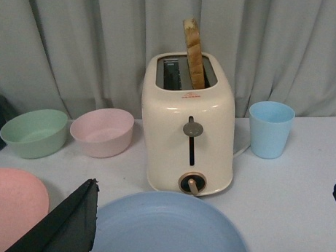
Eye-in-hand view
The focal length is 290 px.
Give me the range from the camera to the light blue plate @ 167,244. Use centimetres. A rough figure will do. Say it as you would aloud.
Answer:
Thirty-seven centimetres
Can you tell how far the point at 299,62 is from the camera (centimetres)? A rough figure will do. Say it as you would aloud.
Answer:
Fifty-three centimetres
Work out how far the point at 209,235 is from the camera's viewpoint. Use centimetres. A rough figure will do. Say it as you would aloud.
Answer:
Thirty-seven centimetres
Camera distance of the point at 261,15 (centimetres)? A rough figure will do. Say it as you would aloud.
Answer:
Fifty centimetres
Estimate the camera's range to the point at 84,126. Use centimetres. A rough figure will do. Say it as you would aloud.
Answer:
Fifty-eight centimetres
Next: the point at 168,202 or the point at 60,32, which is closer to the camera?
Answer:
The point at 168,202
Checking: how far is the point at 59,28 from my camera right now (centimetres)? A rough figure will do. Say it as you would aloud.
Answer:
Fifty-two centimetres
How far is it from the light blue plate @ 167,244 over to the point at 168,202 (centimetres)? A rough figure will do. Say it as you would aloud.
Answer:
Six centimetres
